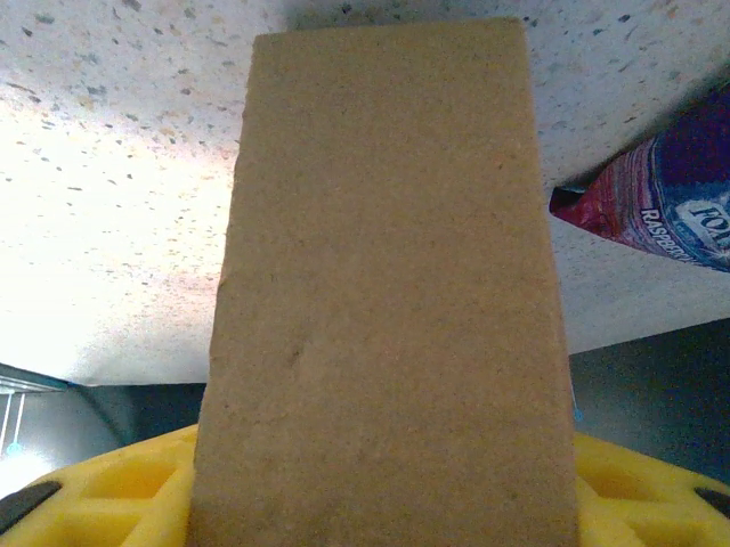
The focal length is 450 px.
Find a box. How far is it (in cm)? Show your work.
Location: (386, 405)
Edges: (220, 285), (557, 282)
Span in the image = √((557 − 220)² + (285 − 282)²) = 337 px
Physical span ≈ 5.0 cm
Distance from the camera = focal length × physical span / span in the image = 450 × 5.0 / 337 = 6.7 cm
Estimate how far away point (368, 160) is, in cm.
7.2
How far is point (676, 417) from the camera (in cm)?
48.3
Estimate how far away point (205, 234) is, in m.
0.186
